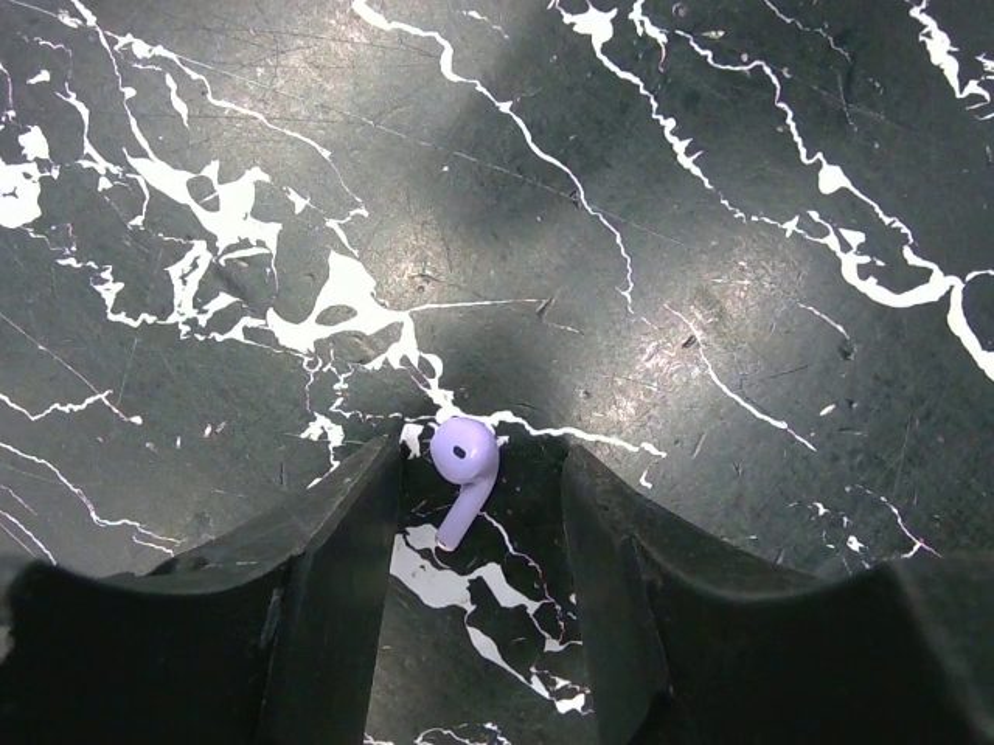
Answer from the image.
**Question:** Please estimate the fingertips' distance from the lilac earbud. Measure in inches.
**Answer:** 0.3 inches

